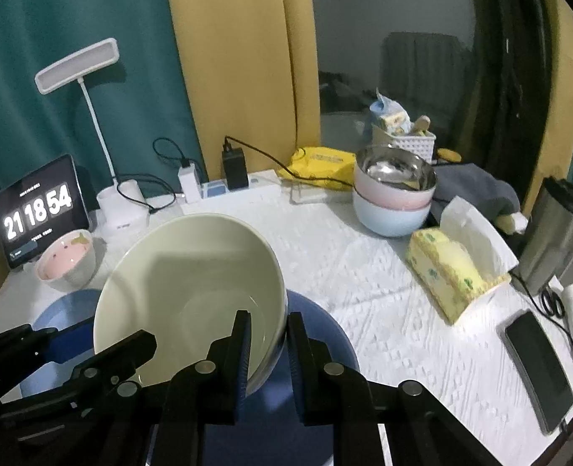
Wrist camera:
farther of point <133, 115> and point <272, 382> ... Point <133, 115>.
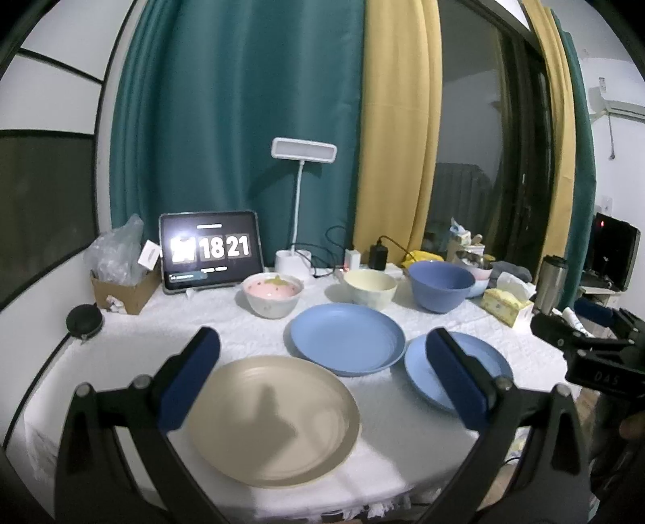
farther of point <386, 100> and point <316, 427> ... Point <386, 100>.
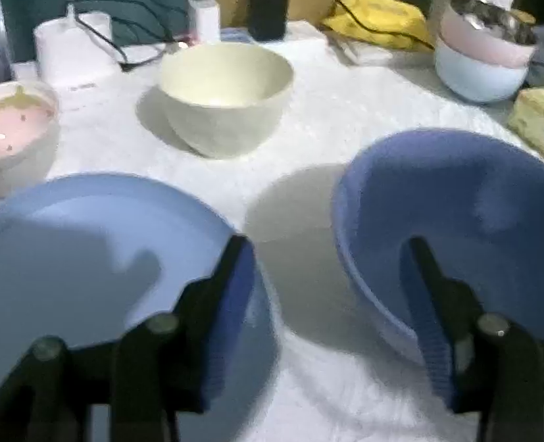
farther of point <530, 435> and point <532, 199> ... Point <532, 199>.
